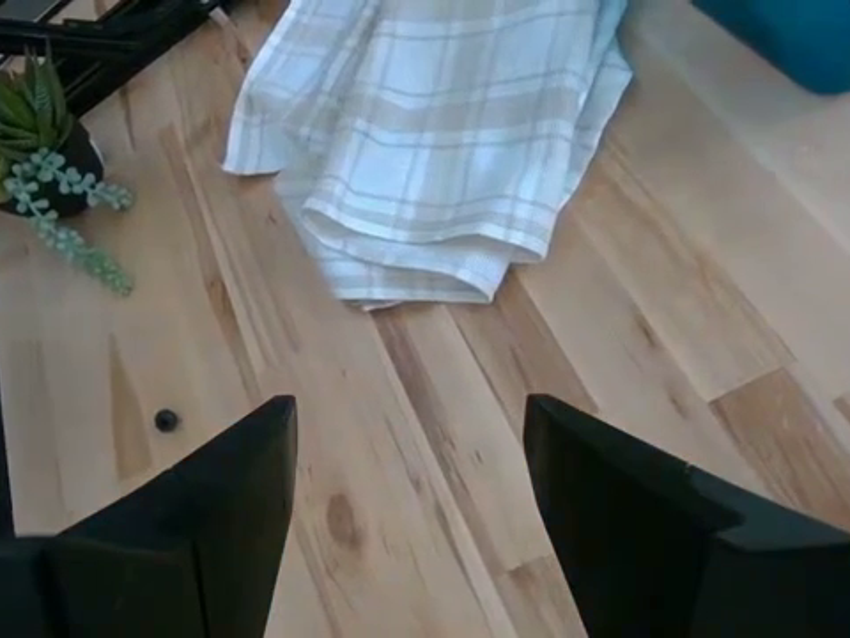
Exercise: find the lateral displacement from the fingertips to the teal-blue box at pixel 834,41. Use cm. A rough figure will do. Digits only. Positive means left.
-20
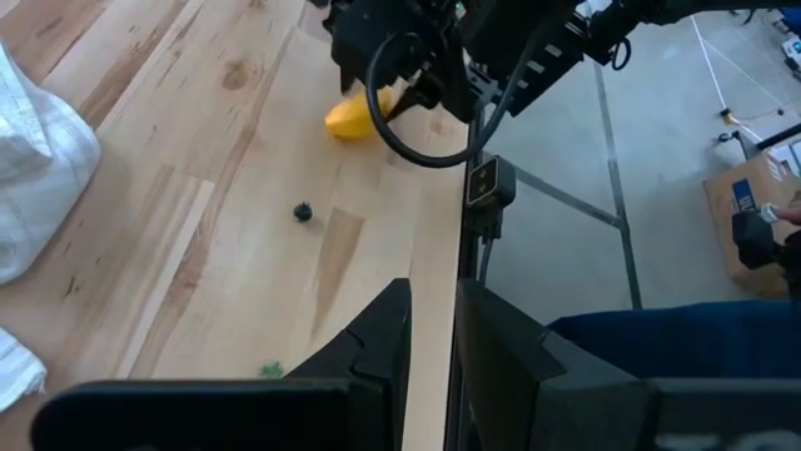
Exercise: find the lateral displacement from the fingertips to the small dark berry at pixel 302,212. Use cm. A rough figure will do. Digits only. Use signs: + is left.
9
